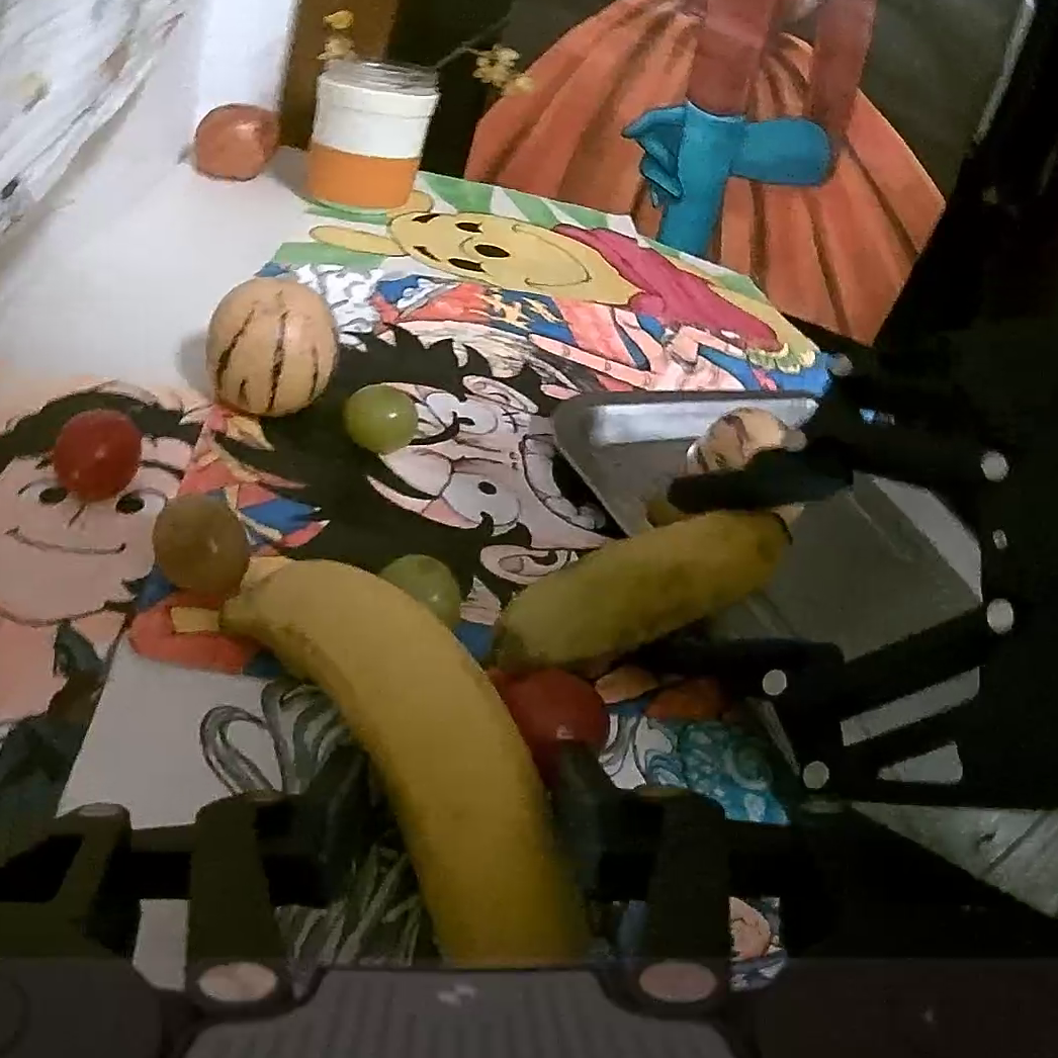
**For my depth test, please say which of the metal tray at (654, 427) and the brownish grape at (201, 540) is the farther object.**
The metal tray.

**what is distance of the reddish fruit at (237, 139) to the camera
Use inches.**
About 18.0 inches.

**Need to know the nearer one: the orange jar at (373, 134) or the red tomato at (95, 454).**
The red tomato.

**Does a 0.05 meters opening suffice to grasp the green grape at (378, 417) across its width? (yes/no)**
Yes.

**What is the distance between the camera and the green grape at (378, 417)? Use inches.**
About 10.4 inches.

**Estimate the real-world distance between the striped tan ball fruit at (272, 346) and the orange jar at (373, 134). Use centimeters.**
About 28.8 centimeters.

